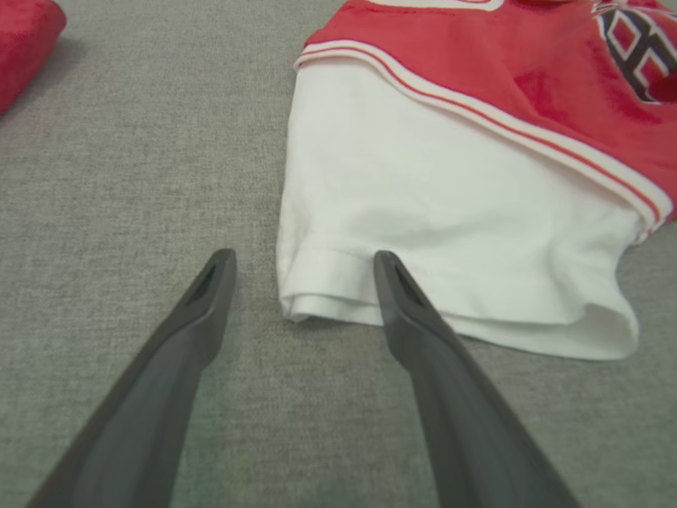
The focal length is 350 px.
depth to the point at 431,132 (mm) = 138
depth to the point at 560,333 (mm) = 108
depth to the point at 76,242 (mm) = 103
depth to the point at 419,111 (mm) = 144
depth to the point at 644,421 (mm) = 104
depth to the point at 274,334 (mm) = 99
